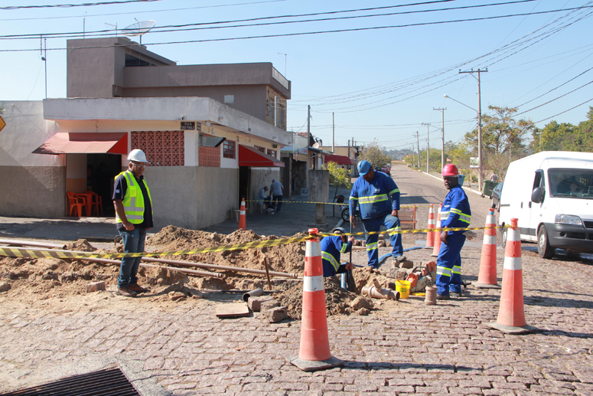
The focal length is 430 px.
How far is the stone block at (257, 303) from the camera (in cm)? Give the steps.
Edges: (247, 300), (272, 299)
Real size: about 28.5 cm
Apparent size = sqrt((272 - 247)^2 + (300 - 299)^2) = 25 px
Distance = focal length * real size / apparent size = 430 * 28.5 / 25 = 490.2 cm
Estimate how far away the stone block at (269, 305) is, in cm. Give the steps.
Edges: (260, 310), (280, 303)
Real size: about 23.6 cm
Apparent size = sqrt((280 - 260)^2 + (310 - 303)^2) = 21 px
Distance = focal length * real size / apparent size = 430 * 23.6 / 21 = 483.2 cm
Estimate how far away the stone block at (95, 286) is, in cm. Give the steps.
Edges: (86, 288), (105, 285)
Real size: about 25.6 cm
Apparent size = sqrt((105 - 86)^2 + (288 - 285)^2) = 19 px
Distance = focal length * real size / apparent size = 430 * 25.6 / 19 = 579.4 cm
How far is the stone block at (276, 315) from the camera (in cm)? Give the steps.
Edges: (265, 314), (287, 314)
Real size: about 24.1 cm
Apparent size = 287 - 265 = 22 px
Distance = focal length * real size / apparent size = 430 * 24.1 / 22 = 471.0 cm
